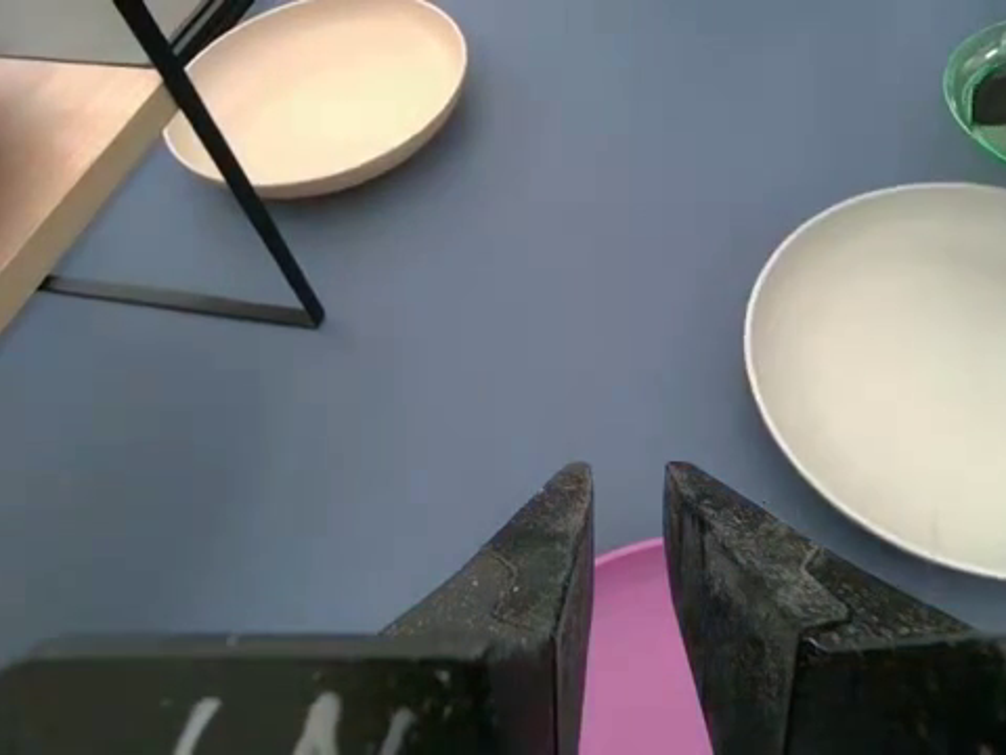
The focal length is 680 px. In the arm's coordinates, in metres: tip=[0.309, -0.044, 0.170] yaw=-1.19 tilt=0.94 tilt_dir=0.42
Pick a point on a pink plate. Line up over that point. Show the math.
Pink plate: at (642, 712)
Going straight down, the gripper lands at: (623, 694)
Error right in the image ≈ 0.006 m
Error up in the image ≈ -0.006 m
Image right, in the arm's axes = (cos(yaw), sin(yaw)) = (cos(-1.19), sin(-1.19)) = (0.372, -0.928)
Image up, in the arm's axes = (-sin(yaw), cos(yaw)) = (0.928, 0.372)
Move = error right · image right + error up · image up = 0.006 · (0.372, -0.928) + (-0.006) · (0.928, 0.372) = (-0.003, -0.008) m
New position = tip + move = (0.309, -0.044) + (-0.003, -0.008) = (0.306, -0.052) m
Length of the move = √((-0.003)² + (-0.008)²) = 0.009 m
Lined up to begin with (within 0.02 m)? 0.009 < 0.02, so yes
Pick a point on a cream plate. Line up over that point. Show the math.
Cream plate: at (992, 359)
Going straight down, the gripper lands at: (623, 694)
Error right in the image ≈ 0.175 m
Error up in the image ≈ 0.137 m
Image right, in the arm's axes = (cos(yaw), sin(yaw)) = (cos(-1.19), sin(-1.19)) = (0.372, -0.928)
Image up, in the arm's axes = (-sin(yaw), cos(yaw)) = (0.928, 0.372)
Move = error right · image right + error up · image up = 0.175 · (0.372, -0.928) + 0.137 · (0.928, 0.372) = (0.192, -0.111) m
New position = tip + move = (0.309, -0.044) + (0.192, -0.111) = (0.501, -0.155) m
Length of the move = √(0.192² + (-0.111)²) = 0.222 m
Lined up to begin with (within 0.02 m)? 0.222 ≥ 0.02, so no
